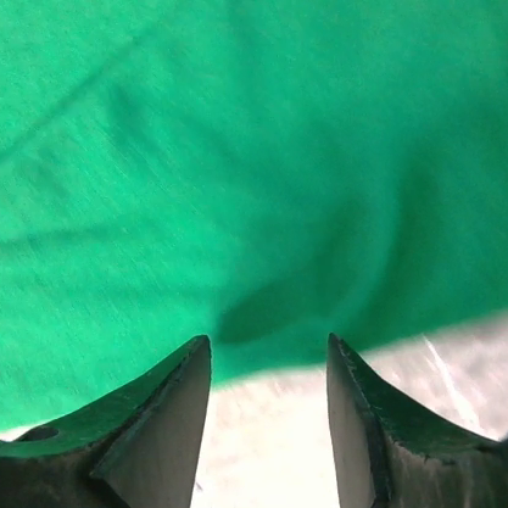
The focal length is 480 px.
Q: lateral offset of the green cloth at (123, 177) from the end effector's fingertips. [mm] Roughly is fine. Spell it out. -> left forty-two millimetres
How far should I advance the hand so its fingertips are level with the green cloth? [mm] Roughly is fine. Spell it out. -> thirty-four millimetres
